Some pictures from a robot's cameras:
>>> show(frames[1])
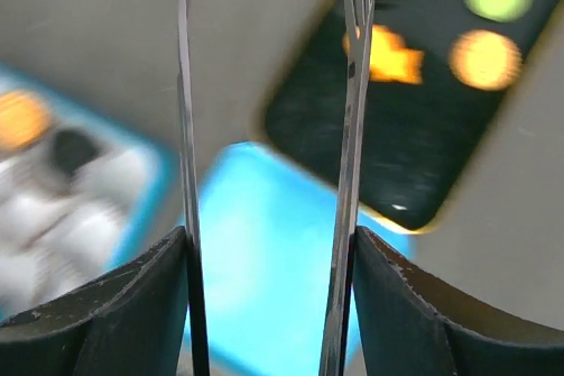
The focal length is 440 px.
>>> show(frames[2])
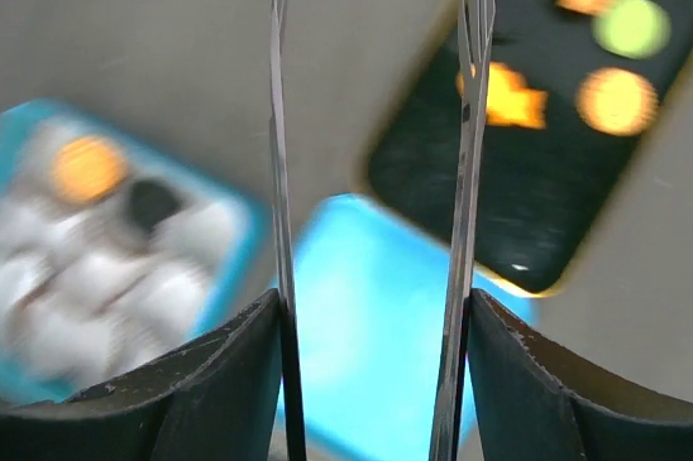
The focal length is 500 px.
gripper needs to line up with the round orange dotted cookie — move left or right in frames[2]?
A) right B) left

B) left

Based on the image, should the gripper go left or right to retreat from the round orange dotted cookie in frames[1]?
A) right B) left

A) right

